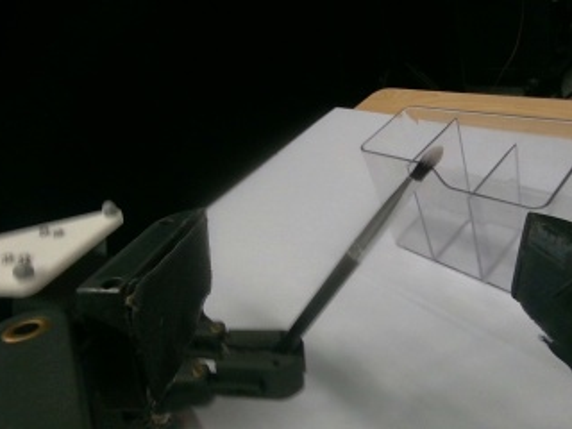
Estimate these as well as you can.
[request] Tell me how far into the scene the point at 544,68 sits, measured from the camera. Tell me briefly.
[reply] Around 136.8 cm.
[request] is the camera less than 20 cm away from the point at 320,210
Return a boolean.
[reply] false
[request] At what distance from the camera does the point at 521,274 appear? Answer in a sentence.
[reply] It's about 8.5 cm away.
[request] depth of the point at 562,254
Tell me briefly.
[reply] About 7.1 cm.
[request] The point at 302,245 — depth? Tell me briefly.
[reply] 38.2 cm.
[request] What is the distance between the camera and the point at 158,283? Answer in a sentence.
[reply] It's about 7.1 cm away.
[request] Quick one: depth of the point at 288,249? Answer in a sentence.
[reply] That's 38.8 cm.
